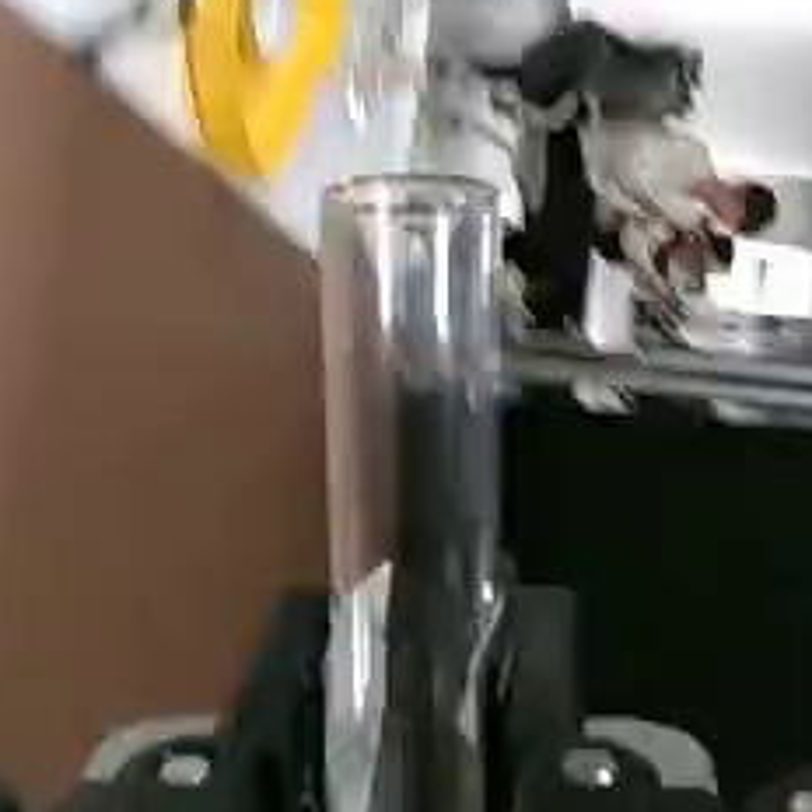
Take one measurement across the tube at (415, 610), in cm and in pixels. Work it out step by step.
True size ≈ 1.7 cm
Opposite edges: (334, 610), (498, 610)
Size in pixels = 498 − 334 = 164 px
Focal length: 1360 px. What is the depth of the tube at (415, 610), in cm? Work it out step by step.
Depth = focal length × true size / size in pixels = 1360 × 1.7 / 164 = 14.1 cm
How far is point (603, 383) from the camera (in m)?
1.351
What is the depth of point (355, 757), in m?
0.139
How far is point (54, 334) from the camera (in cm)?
63.3
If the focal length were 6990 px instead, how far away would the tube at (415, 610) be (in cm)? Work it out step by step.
Depth = focal length × true size / size in pixels = 6990 × 1.7 / 164 = 72.5 cm
